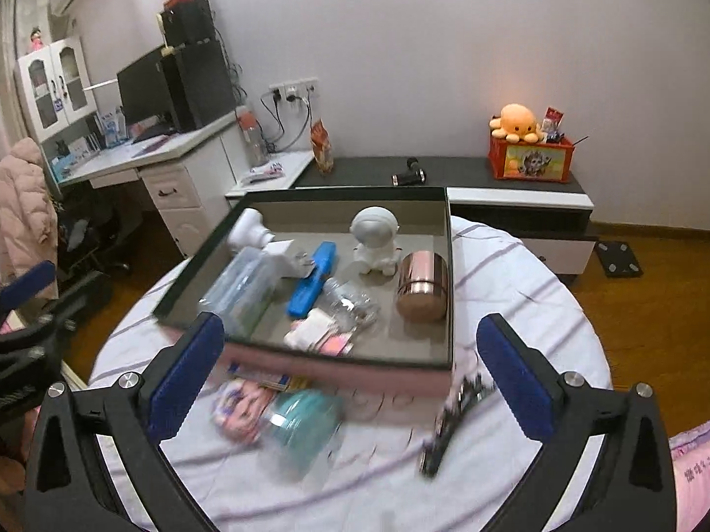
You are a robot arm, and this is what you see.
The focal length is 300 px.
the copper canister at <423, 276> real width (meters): 0.04
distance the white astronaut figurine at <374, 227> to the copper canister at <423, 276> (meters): 0.07
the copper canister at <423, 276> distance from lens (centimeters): 26
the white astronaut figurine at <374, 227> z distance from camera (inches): 12
